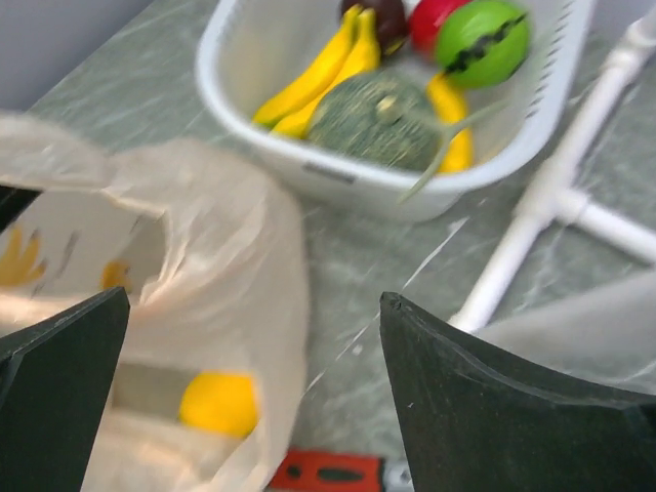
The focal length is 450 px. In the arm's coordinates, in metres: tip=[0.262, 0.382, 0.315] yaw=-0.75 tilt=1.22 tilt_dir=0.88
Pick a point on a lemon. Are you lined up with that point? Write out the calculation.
Lemon: pixel (218, 402)
Where the gripper would land if lowered straight down: (317, 369)
Offset right in the picture ≈ -0.081 m
Offset up in the picture ≈ -0.030 m
Picture right, in the arm's axes = (cos(yaw), sin(yaw)) = (cos(-0.75), sin(-0.75)) = (0.732, -0.682)
Picture up, in the arm's axes = (-sin(yaw), cos(yaw)) = (0.682, 0.732)
Move = offset right * picture right + offset up * picture up = -0.081 * (0.732, -0.682) + (-0.030) * (0.682, 0.732) = (-0.080, 0.033) m
Target = tip + move = (0.262, 0.382) + (-0.080, 0.033) = (0.182, 0.415) m
Length of the move = sqrt((-0.080)^2 + 0.033^2) = 0.087 m
Lined up (within 0.02 m)? 0.087 >= 0.02, so no
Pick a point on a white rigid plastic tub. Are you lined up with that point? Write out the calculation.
White rigid plastic tub: pixel (267, 36)
Where the gripper would land if lowered straight down: (317, 369)
Offset right in the picture ≈ -0.032 m
Offset up in the picture ≈ 0.323 m
Picture right, in the arm's axes = (cos(yaw), sin(yaw)) = (cos(-0.75), sin(-0.75)) = (0.732, -0.682)
Picture up, in the arm's axes = (-sin(yaw), cos(yaw)) = (0.682, 0.732)
Move = offset right * picture right + offset up * picture up = -0.032 * (0.732, -0.682) + 0.323 * (0.682, 0.732) = (0.197, 0.258) m
Target = tip + move = (0.262, 0.382) + (0.197, 0.258) = (0.459, 0.640) m
Length of the move = sqrt(0.197^2 + 0.258^2) = 0.325 m
Lined up (within 0.02 m)? 0.325 >= 0.02, so no
